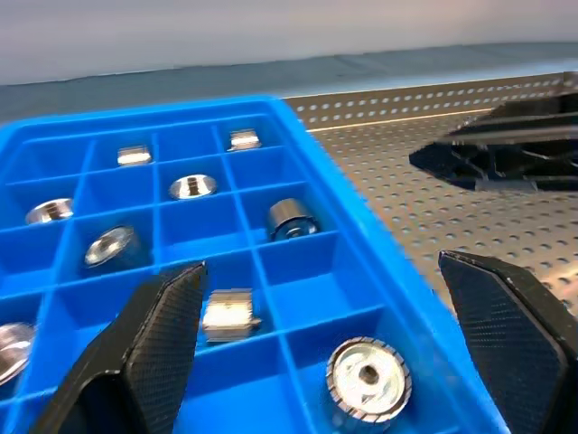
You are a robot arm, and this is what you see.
What's the z-distance of point (330, 379) from the camera, in inches? Say it as you would aloud.
Six inches.
Can you tell if point (73, 71) is closer to the camera than point (171, 325)? Write 1 for yes and 0 for no.
0
Find the depth of point (146, 77). I need it in inches. Say it as you would aloud.
Twenty-one inches.
